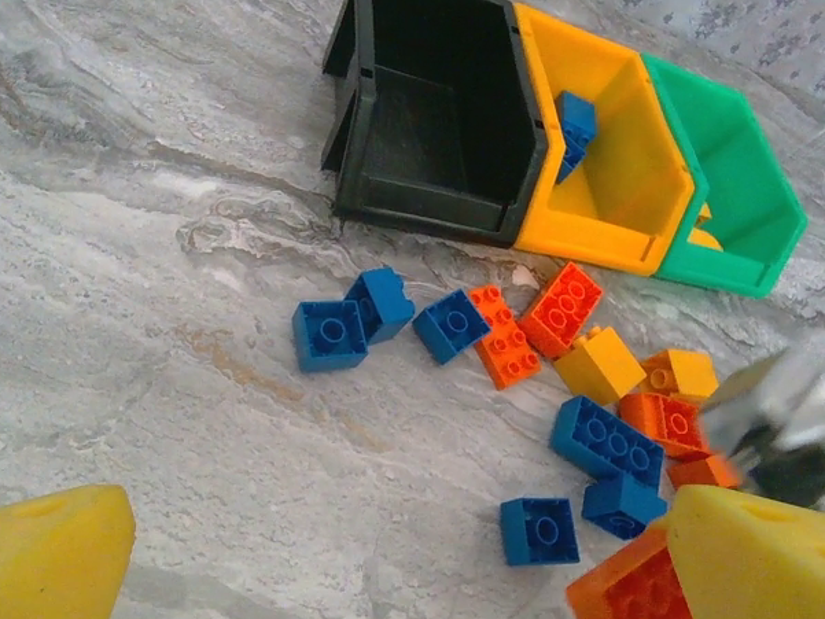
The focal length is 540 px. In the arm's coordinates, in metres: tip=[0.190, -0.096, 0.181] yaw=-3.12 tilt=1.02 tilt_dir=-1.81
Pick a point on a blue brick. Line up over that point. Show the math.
Blue brick: pixel (537, 524)
Where the gripper would land: (248, 576)
Error right in the picture ≈ 0.138 m
Error up in the picture ≈ 0.026 m
Picture right, in the arm's axes = (cos(yaw), sin(yaw)) = (cos(-3.12), sin(-3.12)) = (-1.000, -0.022)
Picture up, in the arm's axes = (-sin(yaw), cos(yaw)) = (0.022, -1.000)
Move = error right * picture right + error up * picture up = 0.138 * (-1.000, -0.022) + 0.026 * (0.022, -1.000) = (-0.137, -0.029) m
Goal = tip + move = (0.190, -0.096) + (-0.137, -0.029) = (0.053, -0.125) m
Length of the move = sqrt((-0.137)^2 + (-0.029)^2) = 0.140 m
Lined up to begin with (within 0.02 m)? 0.140 >= 0.02, so no
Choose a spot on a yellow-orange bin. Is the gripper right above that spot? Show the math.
Yellow-orange bin: pixel (634, 227)
Where the gripper would land: (248, 576)
Error right in the picture ≈ 0.245 m
Error up in the picture ≈ 0.238 m
Picture right, in the arm's axes = (cos(yaw), sin(yaw)) = (cos(-3.12), sin(-3.12)) = (-1.000, -0.022)
Picture up, in the arm's axes = (-sin(yaw), cos(yaw)) = (0.022, -1.000)
Move = error right * picture right + error up * picture up = 0.245 * (-1.000, -0.022) + 0.238 * (0.022, -1.000) = (-0.240, -0.243) m
Goal = tip + move = (0.190, -0.096) + (-0.240, -0.243) = (-0.050, -0.339) m
Length of the move = sqrt((-0.240)^2 + (-0.243)^2) = 0.342 m
Lined up (within 0.02 m)? 0.342 >= 0.02, so no
